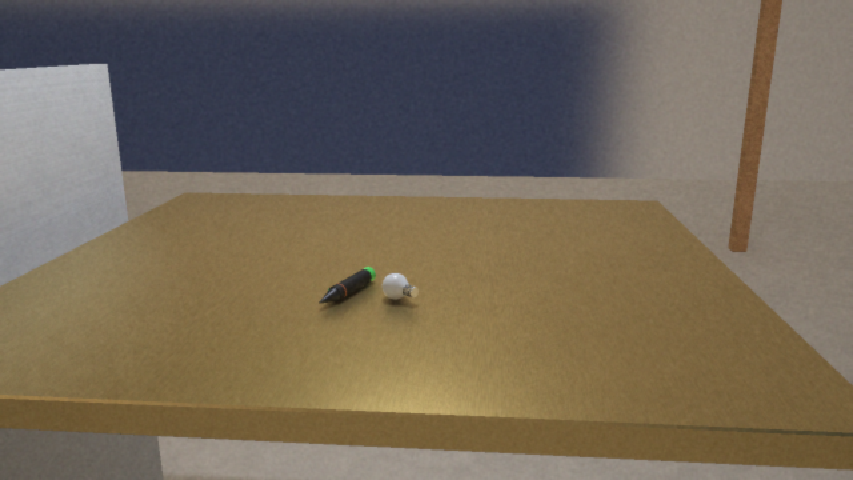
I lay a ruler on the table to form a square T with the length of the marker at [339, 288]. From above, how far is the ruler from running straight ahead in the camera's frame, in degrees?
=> 63
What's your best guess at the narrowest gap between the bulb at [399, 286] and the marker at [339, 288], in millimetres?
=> 30
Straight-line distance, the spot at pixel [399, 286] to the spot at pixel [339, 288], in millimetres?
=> 62
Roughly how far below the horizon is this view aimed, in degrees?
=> 17
